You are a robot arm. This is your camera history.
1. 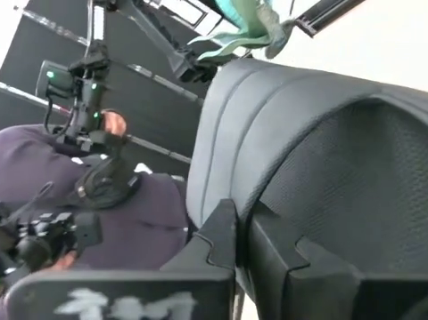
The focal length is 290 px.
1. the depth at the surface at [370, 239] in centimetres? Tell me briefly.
Depth: 12.2 centimeters.
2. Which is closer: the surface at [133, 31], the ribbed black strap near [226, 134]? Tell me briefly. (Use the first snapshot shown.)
The ribbed black strap near [226, 134] is in front.
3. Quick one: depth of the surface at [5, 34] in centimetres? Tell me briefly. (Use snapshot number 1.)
Looks like 202.0 centimeters.
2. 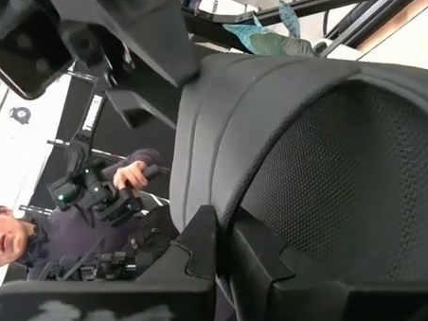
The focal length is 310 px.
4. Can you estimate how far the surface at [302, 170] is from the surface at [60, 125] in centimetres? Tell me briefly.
roughly 239.7 centimeters
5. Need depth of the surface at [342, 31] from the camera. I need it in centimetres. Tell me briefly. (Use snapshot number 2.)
Approximately 59.8 centimeters.
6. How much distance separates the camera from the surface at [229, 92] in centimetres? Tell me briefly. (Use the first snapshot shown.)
I'd say 12.4 centimeters.
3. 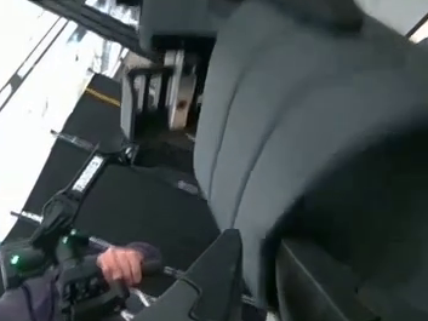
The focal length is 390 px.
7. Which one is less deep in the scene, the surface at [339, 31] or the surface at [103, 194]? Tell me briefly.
The nearer one is the surface at [339, 31].
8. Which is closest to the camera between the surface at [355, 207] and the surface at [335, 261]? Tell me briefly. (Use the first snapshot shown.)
The closer one is the surface at [335, 261].
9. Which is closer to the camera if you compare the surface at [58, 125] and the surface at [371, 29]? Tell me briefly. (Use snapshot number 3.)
I'd say the surface at [371, 29].
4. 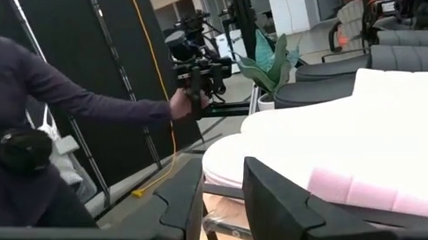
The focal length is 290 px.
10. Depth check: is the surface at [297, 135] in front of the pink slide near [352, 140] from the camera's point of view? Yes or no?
No.
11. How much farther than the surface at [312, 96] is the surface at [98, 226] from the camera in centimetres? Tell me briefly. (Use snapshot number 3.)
223.5 centimeters farther.
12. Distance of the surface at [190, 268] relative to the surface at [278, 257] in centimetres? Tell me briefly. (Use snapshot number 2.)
Around 2.0 centimeters.
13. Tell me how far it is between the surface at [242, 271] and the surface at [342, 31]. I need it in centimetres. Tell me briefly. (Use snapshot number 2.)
I get 63.2 centimeters.
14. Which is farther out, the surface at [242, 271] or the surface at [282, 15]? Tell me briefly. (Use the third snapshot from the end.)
That would be the surface at [282, 15].
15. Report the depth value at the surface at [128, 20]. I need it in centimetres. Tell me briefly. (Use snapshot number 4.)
It's about 237.3 centimeters away.
